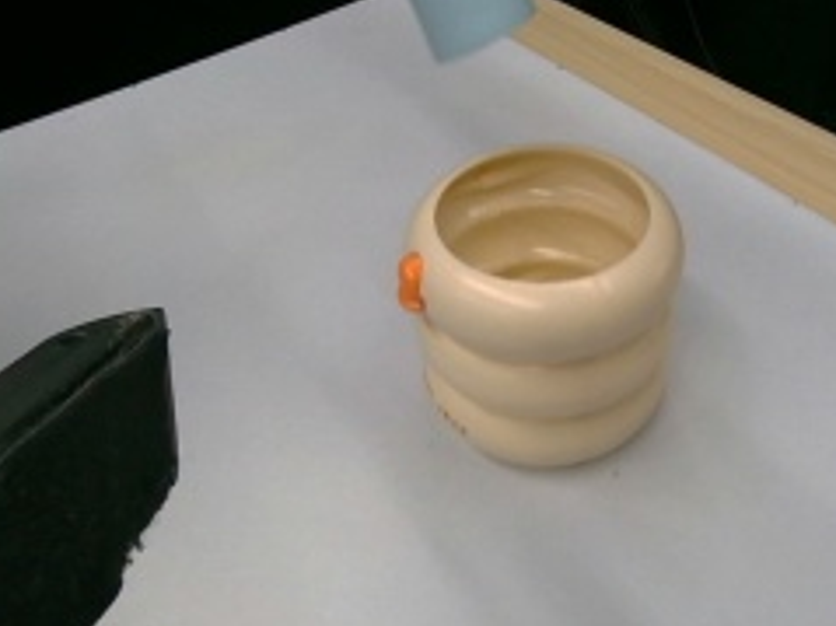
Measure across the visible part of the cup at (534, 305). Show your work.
Physical size ≈ 12.7 cm
Opposite edges: (511, 464), (559, 146)
Apparent size = √((559 − 511)² + (464 − 146)²) = 322 px
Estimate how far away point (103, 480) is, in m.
0.074
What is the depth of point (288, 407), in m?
0.345
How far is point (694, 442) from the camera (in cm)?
31.5
